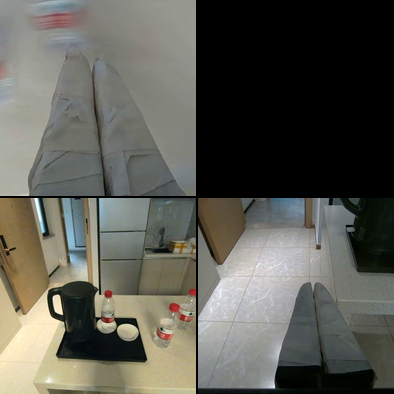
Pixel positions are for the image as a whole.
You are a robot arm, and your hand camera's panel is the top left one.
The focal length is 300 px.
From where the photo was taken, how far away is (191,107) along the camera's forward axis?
0.487 metres

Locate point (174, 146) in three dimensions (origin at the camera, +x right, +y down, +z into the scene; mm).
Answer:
(109, 69, 448)

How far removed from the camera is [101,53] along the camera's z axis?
563 mm

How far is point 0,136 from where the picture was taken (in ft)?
1.493

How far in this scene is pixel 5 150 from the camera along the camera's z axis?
1.450 feet

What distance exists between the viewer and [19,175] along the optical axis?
421mm

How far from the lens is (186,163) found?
0.432 metres

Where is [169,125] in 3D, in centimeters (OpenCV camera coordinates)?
(10.7, 4.1, 46.8)

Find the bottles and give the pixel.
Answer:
(56, 8)

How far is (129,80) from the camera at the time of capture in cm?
52.3

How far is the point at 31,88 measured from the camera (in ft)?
1.682
